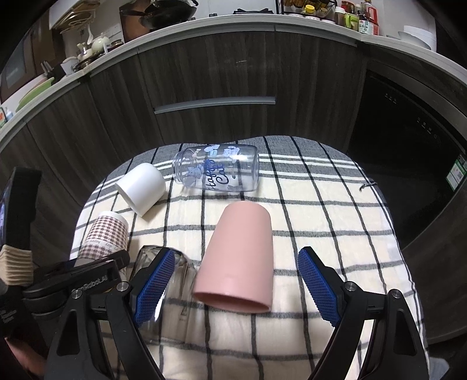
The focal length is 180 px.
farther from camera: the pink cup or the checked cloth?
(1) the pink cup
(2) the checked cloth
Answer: 2
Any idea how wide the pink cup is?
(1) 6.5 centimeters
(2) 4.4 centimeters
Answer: 1
